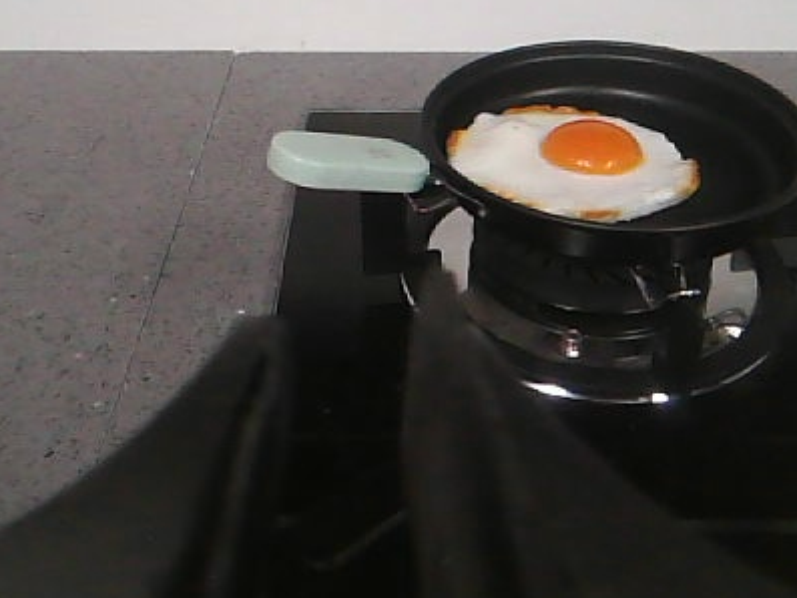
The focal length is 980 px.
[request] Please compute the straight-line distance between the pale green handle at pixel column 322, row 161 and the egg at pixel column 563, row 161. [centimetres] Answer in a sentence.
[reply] Measured in 3D, the distance from the pale green handle at pixel column 322, row 161 to the egg at pixel column 563, row 161 is 12.5 cm.
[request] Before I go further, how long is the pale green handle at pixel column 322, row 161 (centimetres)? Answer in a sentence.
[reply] The object referred to as the pale green handle at pixel column 322, row 161 is roughly 6.2 cm long.
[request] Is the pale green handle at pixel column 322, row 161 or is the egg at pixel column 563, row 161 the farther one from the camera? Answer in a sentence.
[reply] Of the pair the pale green handle at pixel column 322, row 161 and the egg at pixel column 563, row 161, the one farther out is the egg.
